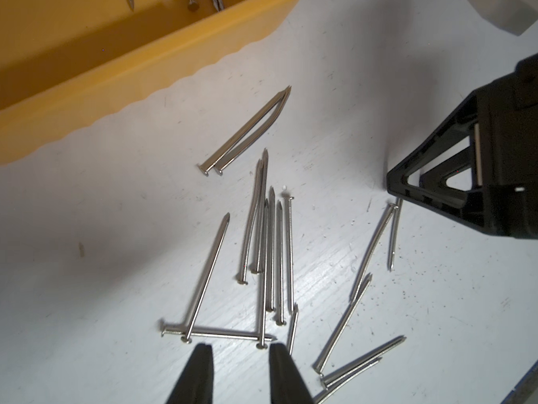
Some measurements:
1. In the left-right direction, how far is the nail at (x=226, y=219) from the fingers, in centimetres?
left by 1.2
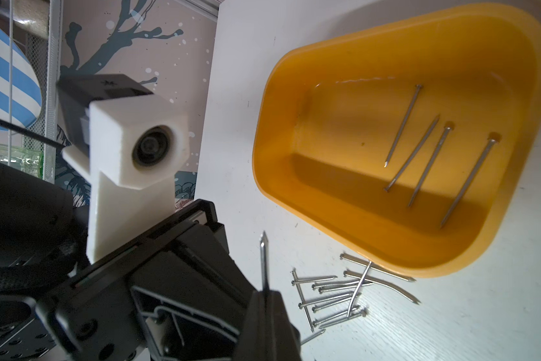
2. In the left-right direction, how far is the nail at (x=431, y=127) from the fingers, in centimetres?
right by 14.5
